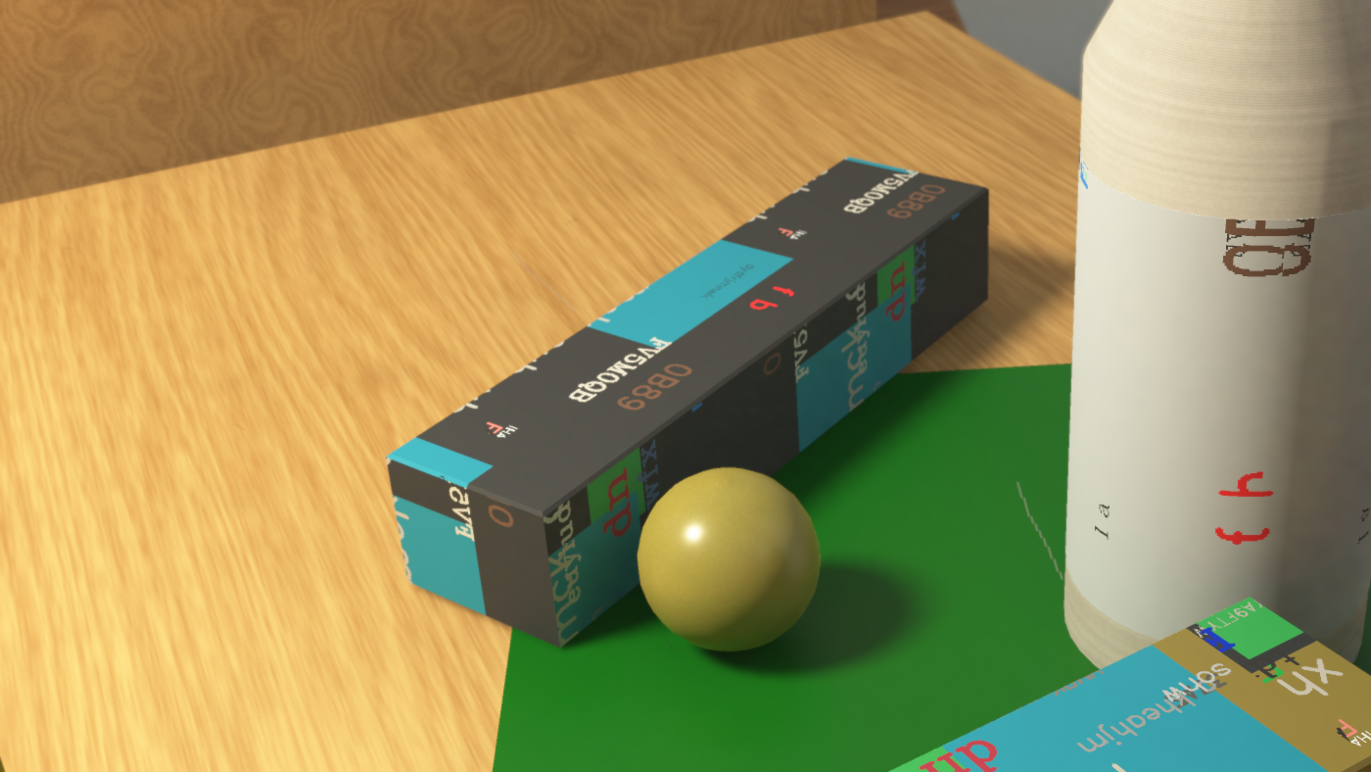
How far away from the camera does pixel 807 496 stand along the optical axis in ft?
1.537

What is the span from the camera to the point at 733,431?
45.7 centimetres

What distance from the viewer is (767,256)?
50.4cm

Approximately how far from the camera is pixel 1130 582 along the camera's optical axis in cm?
38.5

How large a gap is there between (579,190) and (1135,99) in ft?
1.077

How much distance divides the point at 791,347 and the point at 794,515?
75mm

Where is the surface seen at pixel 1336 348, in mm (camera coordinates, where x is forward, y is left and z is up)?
(348, -120, 7)

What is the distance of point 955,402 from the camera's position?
1.649 ft

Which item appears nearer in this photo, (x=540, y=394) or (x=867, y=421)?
(x=540, y=394)

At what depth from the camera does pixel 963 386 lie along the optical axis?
50.9 centimetres

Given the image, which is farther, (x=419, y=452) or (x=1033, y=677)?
(x=419, y=452)

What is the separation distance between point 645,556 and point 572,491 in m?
0.022

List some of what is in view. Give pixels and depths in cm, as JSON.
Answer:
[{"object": "box", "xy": [685, 392], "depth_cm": 44.4}]

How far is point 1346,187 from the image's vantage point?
0.332m

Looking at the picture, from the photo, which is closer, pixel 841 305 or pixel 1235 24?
pixel 1235 24

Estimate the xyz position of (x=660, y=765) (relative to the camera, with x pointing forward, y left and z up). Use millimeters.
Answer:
(386, 5, -77)

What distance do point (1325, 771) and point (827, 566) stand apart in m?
0.145

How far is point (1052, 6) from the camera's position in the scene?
2.776 metres
